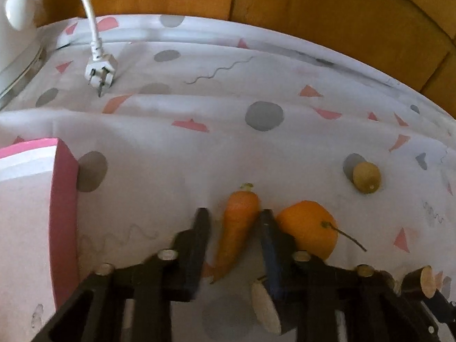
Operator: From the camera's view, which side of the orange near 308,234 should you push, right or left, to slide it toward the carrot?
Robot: Right
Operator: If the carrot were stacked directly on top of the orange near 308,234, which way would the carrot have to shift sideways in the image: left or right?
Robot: Right
